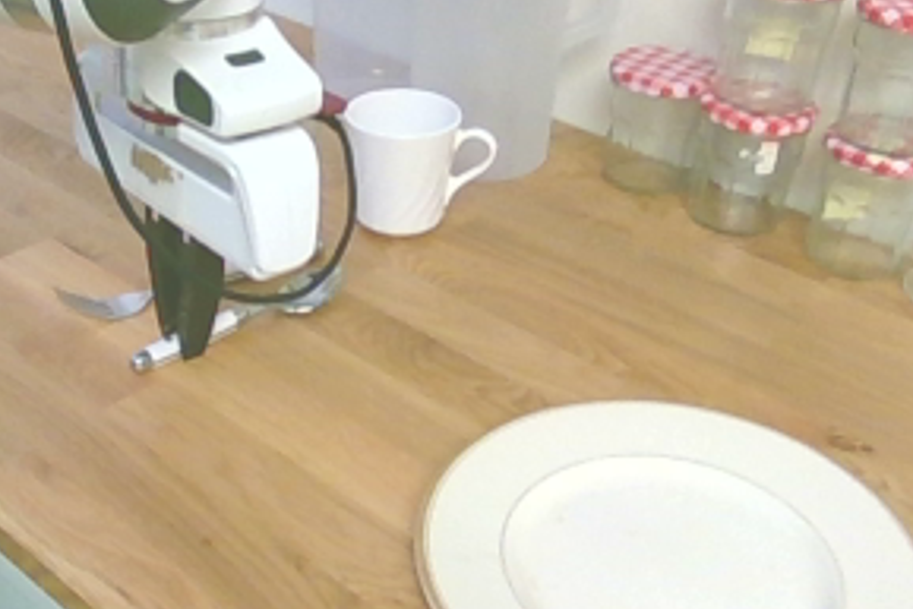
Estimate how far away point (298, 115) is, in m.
0.631
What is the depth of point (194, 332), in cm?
76.2
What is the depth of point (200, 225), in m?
0.686
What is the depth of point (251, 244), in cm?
65.1
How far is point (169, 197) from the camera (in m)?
0.702
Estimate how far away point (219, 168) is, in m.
0.656
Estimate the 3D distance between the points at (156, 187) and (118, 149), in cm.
4.1
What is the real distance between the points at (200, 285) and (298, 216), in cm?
10.9
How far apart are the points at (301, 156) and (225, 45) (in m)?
0.067
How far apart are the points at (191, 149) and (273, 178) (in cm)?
6.6
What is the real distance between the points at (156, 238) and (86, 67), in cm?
10.5
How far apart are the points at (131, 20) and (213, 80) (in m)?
0.082
